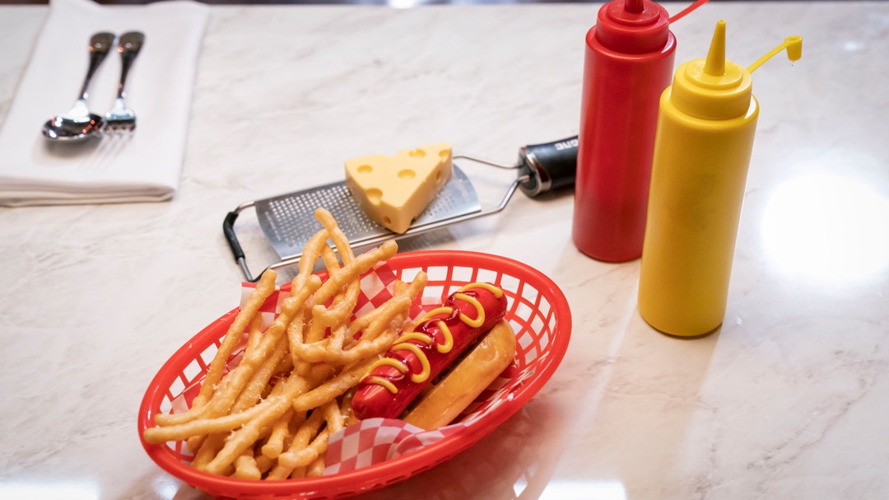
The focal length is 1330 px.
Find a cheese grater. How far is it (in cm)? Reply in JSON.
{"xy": [364, 231], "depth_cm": 91.9}
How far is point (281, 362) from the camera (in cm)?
75.7
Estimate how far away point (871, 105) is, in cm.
105.7
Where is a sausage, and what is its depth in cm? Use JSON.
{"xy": [426, 351], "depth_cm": 74.1}
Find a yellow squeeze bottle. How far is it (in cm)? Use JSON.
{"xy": [700, 189], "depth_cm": 76.5}
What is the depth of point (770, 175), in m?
0.989
